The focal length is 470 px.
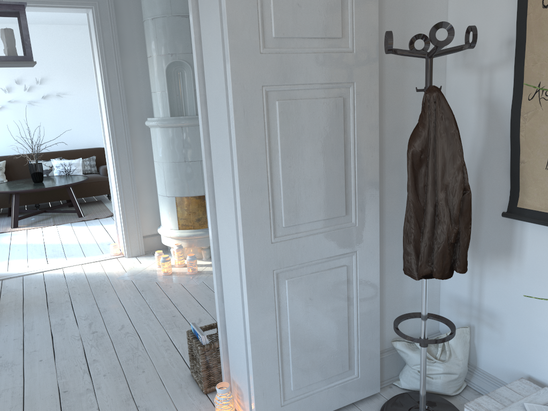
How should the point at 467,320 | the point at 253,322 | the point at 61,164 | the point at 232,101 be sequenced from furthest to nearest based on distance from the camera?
the point at 61,164, the point at 467,320, the point at 253,322, the point at 232,101

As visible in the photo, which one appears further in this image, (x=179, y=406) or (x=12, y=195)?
(x=12, y=195)

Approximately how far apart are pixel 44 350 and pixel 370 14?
8.79 ft

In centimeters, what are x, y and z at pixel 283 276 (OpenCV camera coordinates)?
(4, 26, 195)

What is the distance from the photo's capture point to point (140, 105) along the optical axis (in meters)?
4.55

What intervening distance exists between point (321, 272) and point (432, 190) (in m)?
0.58

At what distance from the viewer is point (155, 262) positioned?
4.36 meters

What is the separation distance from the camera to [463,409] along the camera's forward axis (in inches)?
86.2

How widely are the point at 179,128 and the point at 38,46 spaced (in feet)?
15.8

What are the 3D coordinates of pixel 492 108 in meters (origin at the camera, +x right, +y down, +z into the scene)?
(0.95, -0.46, 2.06)

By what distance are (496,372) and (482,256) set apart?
1.85ft

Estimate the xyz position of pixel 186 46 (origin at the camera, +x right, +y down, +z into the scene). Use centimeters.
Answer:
(-75, -145, 409)

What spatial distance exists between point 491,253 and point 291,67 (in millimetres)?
1255

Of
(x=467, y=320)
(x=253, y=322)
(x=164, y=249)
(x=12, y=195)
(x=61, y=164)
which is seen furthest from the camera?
(x=61, y=164)

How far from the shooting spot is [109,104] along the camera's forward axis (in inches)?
172

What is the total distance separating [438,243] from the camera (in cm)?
178

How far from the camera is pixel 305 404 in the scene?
211 cm

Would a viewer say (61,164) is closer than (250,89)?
No

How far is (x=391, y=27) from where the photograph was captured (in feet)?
6.77

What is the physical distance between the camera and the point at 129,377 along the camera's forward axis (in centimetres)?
261

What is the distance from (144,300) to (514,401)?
2.62 meters

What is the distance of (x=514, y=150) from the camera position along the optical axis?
6.48ft

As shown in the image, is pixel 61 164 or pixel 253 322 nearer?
pixel 253 322
